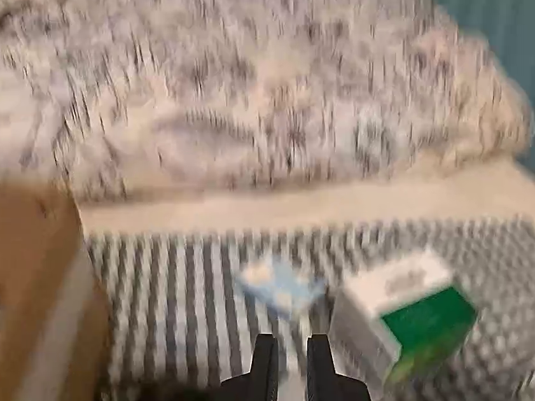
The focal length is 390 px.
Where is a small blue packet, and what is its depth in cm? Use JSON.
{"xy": [272, 281], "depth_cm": 36.6}
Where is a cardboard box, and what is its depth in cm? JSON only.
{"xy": [53, 326], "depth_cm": 18.6}
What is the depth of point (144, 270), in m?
0.38
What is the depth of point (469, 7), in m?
1.06
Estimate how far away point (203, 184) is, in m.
0.47
